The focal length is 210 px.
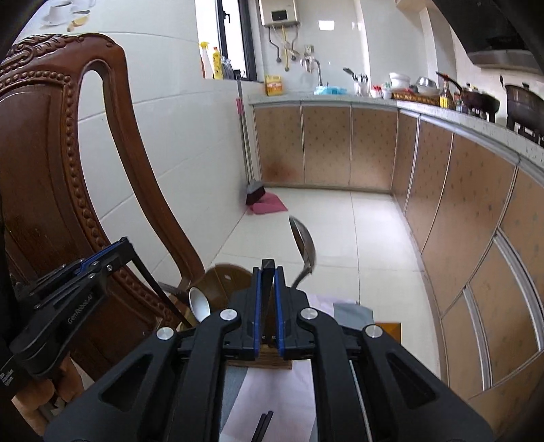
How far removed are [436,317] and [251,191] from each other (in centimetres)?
132.2

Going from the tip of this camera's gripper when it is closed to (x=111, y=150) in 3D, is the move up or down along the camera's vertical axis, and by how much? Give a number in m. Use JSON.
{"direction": "up", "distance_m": 0.250}

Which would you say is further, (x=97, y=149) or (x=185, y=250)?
(x=97, y=149)

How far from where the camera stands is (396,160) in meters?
1.353

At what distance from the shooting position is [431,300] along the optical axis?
27.50 inches

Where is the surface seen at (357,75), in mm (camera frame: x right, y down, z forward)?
(725, -1197, 1309)

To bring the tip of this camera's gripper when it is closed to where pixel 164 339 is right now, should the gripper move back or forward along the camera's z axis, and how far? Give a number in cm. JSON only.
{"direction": "back", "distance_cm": 6.8}

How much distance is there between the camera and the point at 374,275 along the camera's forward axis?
0.937 metres

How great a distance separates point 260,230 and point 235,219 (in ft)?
0.593

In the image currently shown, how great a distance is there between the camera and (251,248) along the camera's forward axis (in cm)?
120.5

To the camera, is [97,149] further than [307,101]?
No

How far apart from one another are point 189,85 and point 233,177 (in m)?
0.629

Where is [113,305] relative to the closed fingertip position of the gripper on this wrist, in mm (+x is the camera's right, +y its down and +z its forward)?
(-215, 80, 81)

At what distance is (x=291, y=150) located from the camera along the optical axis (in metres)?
1.609

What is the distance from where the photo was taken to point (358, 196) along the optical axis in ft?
5.244

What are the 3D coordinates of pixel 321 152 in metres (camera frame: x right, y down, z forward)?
(0.407, -0.531, 1.551)

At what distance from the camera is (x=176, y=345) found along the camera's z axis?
6.3cm

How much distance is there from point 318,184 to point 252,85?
1.012m

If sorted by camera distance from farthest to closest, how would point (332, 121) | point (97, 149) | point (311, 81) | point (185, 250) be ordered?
point (311, 81) > point (332, 121) > point (97, 149) > point (185, 250)

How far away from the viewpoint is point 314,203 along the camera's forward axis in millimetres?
1560

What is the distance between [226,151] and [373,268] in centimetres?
104.0

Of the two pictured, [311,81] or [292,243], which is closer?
[292,243]

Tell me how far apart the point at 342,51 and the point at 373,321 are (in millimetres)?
2071

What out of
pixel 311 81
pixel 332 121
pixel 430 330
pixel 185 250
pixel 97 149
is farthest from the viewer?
pixel 311 81

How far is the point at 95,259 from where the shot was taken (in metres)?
0.123

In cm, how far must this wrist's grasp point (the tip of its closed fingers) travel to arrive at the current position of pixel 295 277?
92.1

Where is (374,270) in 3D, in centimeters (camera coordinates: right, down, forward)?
(53.5, 25.4, 96.1)
